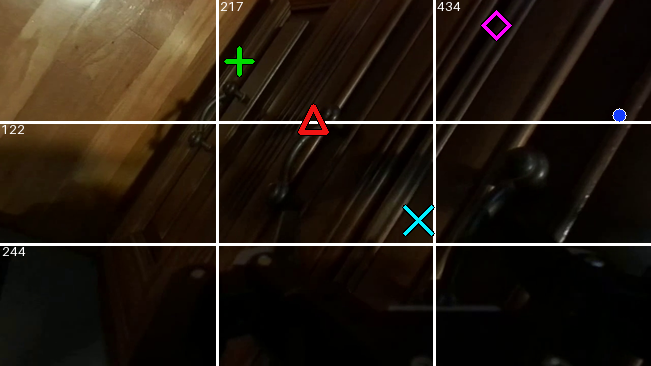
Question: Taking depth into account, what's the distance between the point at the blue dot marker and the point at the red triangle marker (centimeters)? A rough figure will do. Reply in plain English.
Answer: The distance is about 23 centimeters.

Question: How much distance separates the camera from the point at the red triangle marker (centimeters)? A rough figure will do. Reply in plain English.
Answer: Close to 35 centimeters.

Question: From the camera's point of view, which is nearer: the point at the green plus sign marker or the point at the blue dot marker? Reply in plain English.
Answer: It's the point at the blue dot marker.

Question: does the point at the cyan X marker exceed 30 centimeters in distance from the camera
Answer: no

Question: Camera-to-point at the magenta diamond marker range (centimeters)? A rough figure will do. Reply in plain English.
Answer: Looks like 26 centimeters.

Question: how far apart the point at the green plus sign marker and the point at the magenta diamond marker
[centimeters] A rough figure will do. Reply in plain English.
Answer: About 40 centimeters apart.

